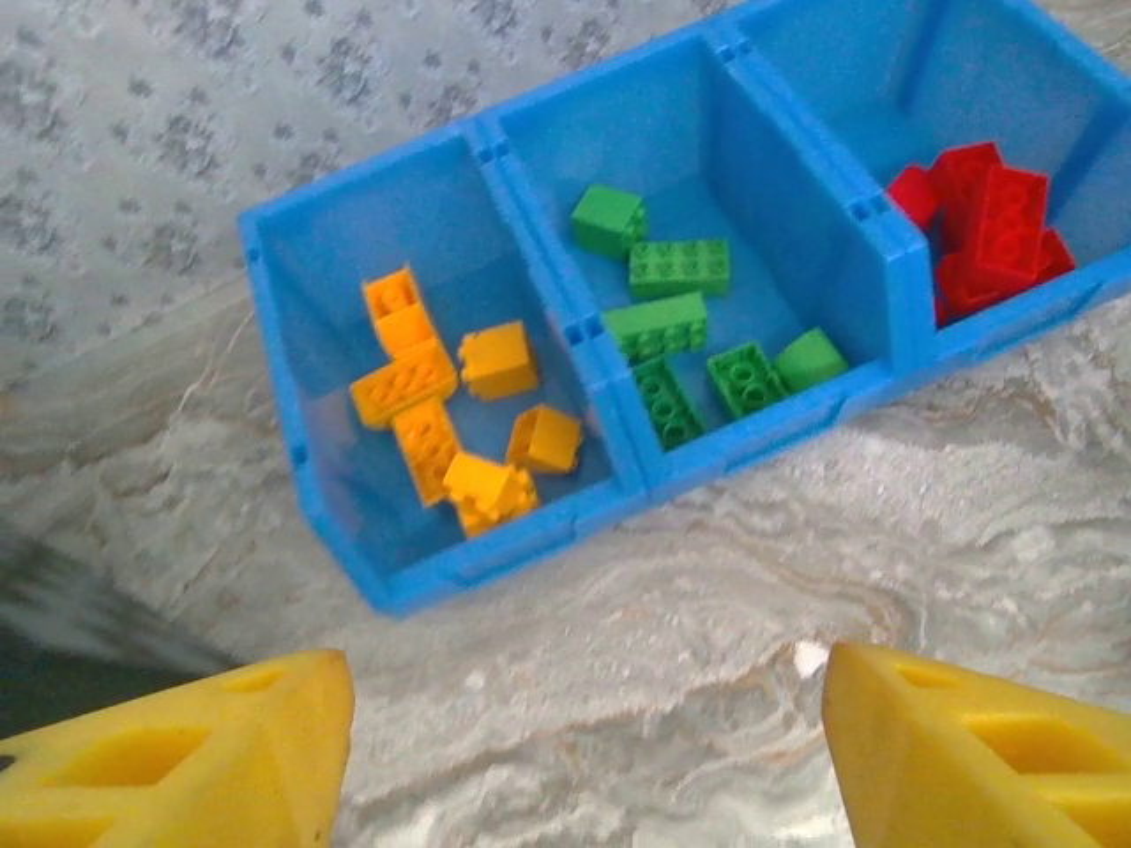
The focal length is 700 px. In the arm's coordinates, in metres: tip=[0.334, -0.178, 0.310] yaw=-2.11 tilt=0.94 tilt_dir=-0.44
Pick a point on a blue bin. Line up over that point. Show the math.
Blue bin: at (760, 124)
Spot straight below the gripper: (667, 765)
Gap right in the image ≈ 0.076 m
Gap up in the image ≈ 0.318 m
Image right, in the arm's axes = (cos(yaw), sin(yaw)) = (cos(-2.11), sin(-2.11)) = (-0.513, -0.858)
Image up, in the arm's axes = (-sin(yaw), cos(yaw)) = (0.858, -0.513)
Move = gap right · image right + gap up · image up = 0.076 · (-0.513, -0.858) + 0.318 · (0.858, -0.513) = (0.234, -0.228) m
Goal = tip + move = (0.334, -0.178) + (0.234, -0.228) = (0.568, -0.406) m
Distance to move = √(0.234² + (-0.228)²) = 0.327 m
Lined up to begin with (within 0.02 m)? 0.327 ≥ 0.02, so no
